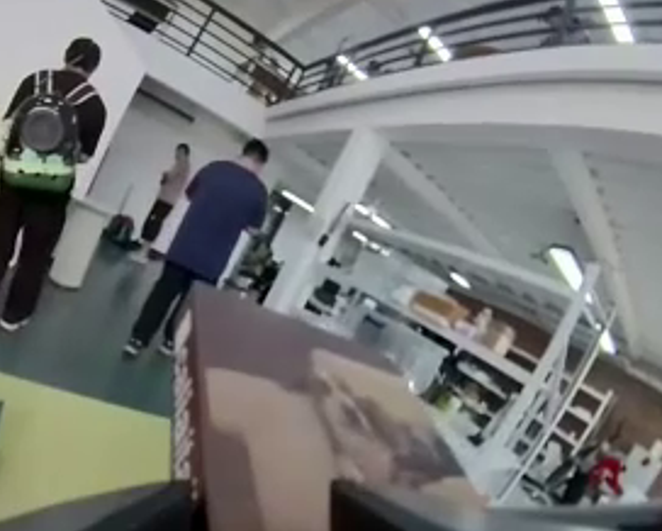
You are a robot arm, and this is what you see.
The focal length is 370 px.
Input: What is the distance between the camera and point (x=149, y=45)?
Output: 378.9 cm or so.
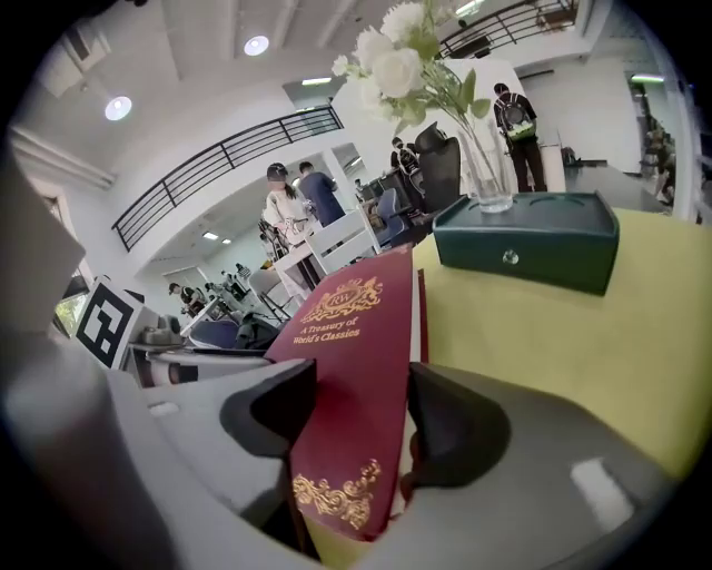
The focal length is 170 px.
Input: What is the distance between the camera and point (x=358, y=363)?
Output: 10.5 cm or so.
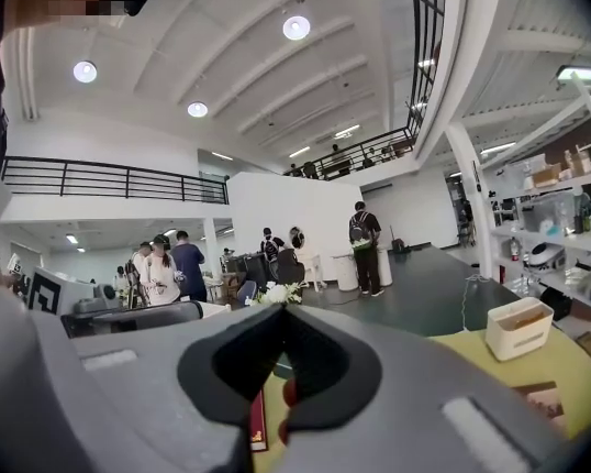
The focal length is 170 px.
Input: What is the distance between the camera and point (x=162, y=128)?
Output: 345.9 cm or so.
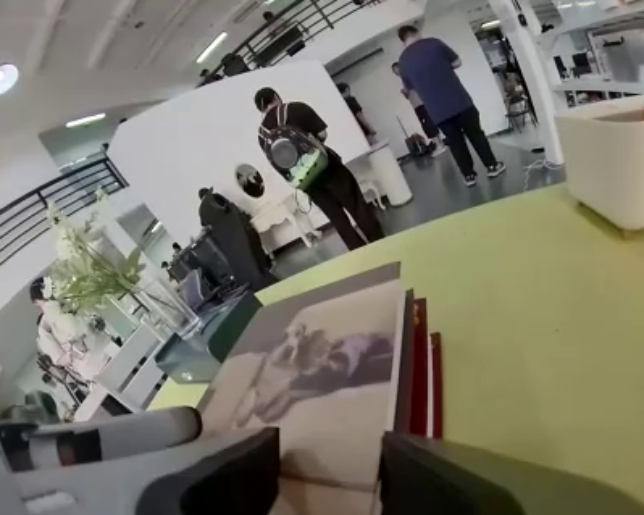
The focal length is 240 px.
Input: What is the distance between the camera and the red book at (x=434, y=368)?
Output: 19.5 cm or so.
